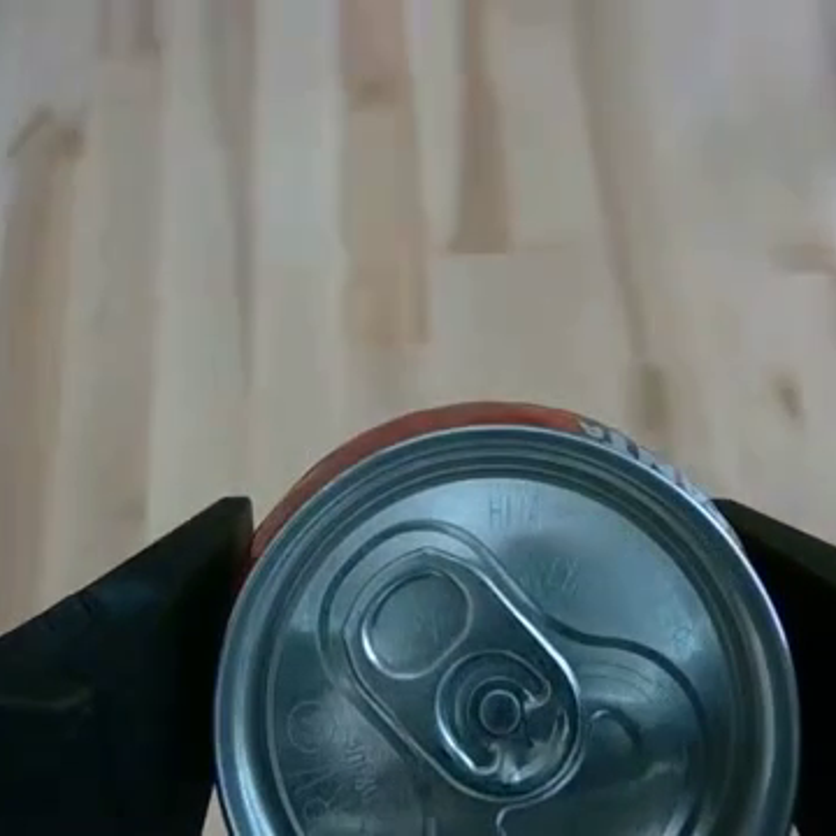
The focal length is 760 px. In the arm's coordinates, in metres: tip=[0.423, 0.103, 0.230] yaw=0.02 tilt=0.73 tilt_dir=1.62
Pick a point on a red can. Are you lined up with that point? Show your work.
Red can: pixel (502, 639)
Where the gripper would land, going straight down: (501, 538)
Error right in the image ~ -0.002 m
Error up in the image ~ -0.017 m
Image right, in the arm's axes = (cos(yaw), sin(yaw)) = (cos(0.02), sin(0.02)) = (1.000, 0.020)
Image up, in the arm's axes = (-sin(yaw), cos(yaw)) = (-0.020, 1.000)
Move = error right * image right + error up * image up = -0.002 * (1.000, 0.020) + (-0.017) * (-0.020, 1.000) = (-0.002, -0.017) m
Target = tip + move = (0.423, 0.103) + (-0.002, -0.017) = (0.421, 0.086) m
Distance to move = sqrt((-0.002)**2 + (-0.017)**2) = 0.017 m
Lined up (within 0.02 m)? 0.017 < 0.02, so yes
